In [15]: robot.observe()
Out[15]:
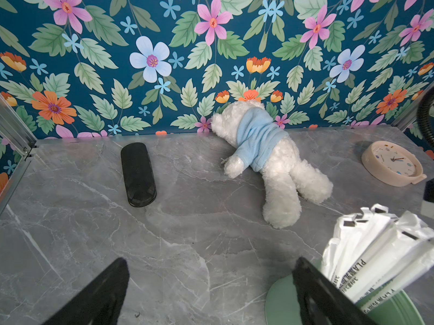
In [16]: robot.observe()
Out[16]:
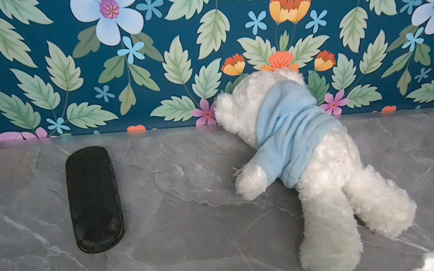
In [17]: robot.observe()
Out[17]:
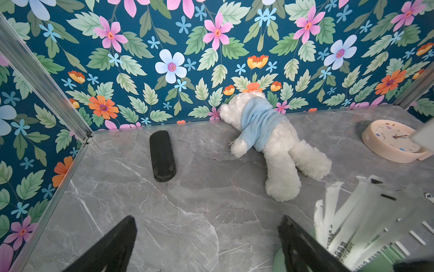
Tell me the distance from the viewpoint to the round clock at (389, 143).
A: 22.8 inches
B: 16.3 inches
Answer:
B
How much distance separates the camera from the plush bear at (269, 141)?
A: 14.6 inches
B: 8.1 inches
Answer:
A
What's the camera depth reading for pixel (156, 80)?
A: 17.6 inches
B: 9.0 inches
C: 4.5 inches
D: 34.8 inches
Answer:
A
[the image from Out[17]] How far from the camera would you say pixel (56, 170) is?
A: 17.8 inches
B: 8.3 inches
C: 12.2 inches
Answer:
A
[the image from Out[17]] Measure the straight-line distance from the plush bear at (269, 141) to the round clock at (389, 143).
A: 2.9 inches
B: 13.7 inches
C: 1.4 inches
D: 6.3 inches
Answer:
B
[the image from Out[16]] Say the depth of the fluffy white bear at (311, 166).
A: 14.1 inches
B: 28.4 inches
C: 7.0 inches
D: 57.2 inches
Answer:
A
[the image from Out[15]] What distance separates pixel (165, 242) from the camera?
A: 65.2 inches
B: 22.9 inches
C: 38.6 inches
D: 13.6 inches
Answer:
D
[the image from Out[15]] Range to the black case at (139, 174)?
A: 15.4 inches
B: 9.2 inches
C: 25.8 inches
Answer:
A
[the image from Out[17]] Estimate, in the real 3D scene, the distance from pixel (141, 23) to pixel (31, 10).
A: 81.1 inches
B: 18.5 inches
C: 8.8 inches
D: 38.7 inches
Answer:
C
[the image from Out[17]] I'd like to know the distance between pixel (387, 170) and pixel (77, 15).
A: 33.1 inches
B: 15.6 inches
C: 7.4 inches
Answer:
A
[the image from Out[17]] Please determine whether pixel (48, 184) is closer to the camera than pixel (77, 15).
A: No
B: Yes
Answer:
A
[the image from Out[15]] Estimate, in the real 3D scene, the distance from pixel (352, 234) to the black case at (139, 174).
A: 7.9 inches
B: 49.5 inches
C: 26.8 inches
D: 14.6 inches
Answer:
D
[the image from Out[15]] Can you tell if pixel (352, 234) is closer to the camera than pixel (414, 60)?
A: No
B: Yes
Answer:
B
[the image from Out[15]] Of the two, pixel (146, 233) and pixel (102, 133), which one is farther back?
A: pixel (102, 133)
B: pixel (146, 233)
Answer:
A
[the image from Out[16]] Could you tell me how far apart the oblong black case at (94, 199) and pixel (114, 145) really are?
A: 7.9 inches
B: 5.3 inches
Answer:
B
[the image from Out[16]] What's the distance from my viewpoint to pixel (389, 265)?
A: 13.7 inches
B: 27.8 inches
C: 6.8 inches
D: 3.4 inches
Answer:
A
